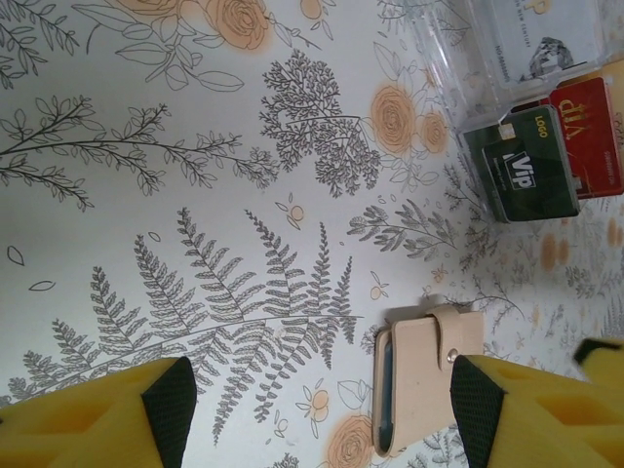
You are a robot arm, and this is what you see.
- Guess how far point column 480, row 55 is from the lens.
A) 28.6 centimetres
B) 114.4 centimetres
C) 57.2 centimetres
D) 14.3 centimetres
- A) 28.6 centimetres
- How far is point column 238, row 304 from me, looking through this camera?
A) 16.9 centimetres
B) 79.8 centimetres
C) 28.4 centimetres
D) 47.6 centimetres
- A) 16.9 centimetres
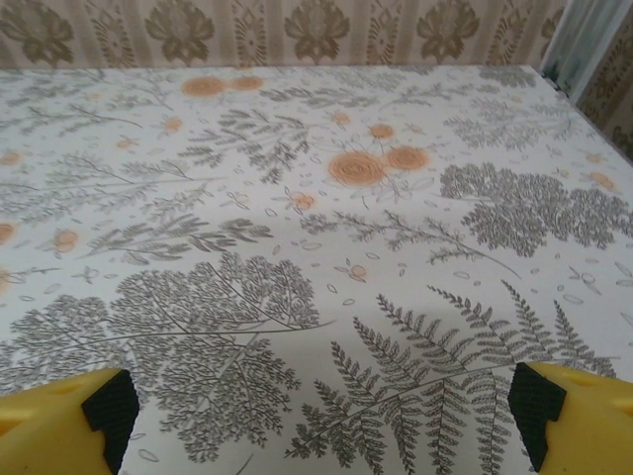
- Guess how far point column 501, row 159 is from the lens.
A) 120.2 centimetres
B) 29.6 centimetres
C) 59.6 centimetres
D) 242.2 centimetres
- B) 29.6 centimetres
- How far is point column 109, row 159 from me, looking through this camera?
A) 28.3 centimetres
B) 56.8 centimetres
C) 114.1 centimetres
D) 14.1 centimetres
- A) 28.3 centimetres
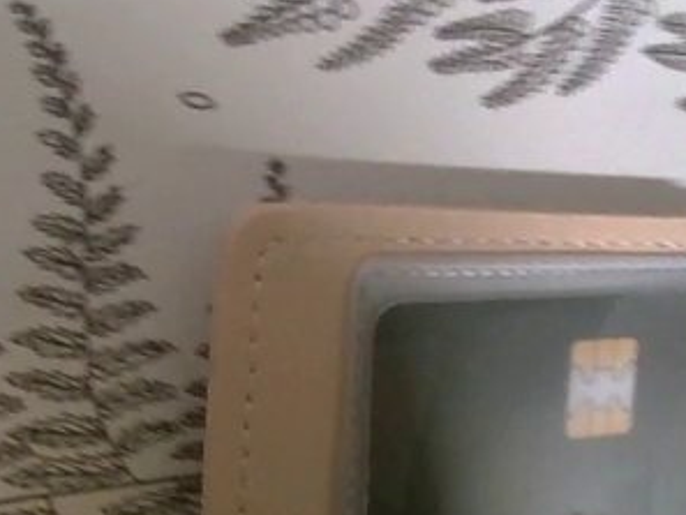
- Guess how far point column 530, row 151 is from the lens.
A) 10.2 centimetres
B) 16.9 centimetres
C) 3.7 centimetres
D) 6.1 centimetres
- A) 10.2 centimetres
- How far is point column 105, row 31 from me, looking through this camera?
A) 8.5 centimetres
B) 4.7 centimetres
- A) 8.5 centimetres
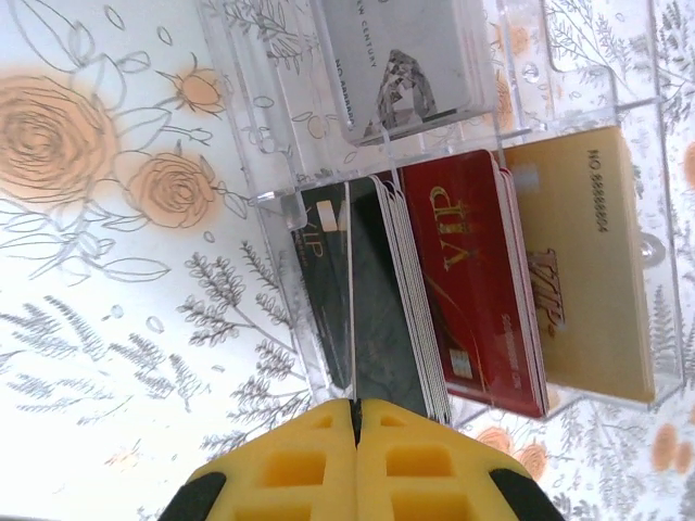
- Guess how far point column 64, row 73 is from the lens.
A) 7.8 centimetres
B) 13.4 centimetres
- B) 13.4 centimetres
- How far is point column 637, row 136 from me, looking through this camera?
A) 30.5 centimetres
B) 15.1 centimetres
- A) 30.5 centimetres
